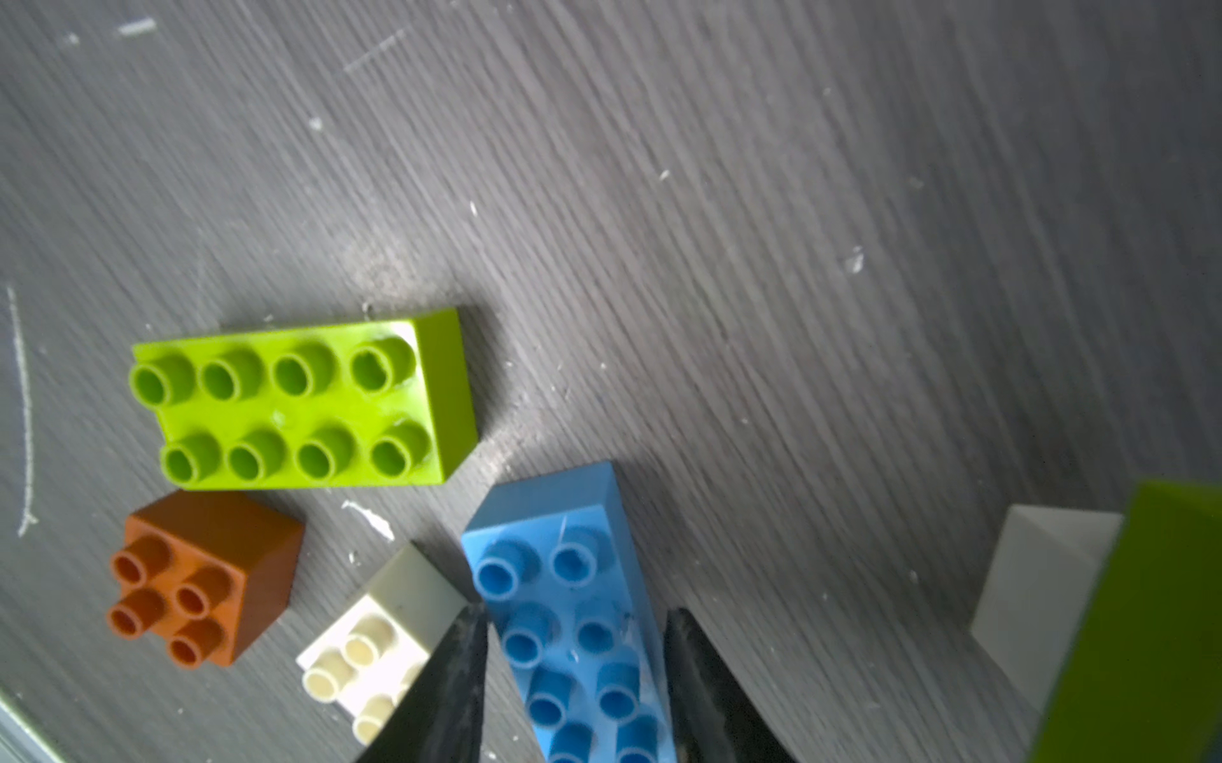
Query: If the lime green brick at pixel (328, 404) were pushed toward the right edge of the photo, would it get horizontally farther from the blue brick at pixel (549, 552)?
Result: No
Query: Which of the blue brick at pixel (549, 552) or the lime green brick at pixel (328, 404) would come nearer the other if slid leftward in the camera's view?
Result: The blue brick
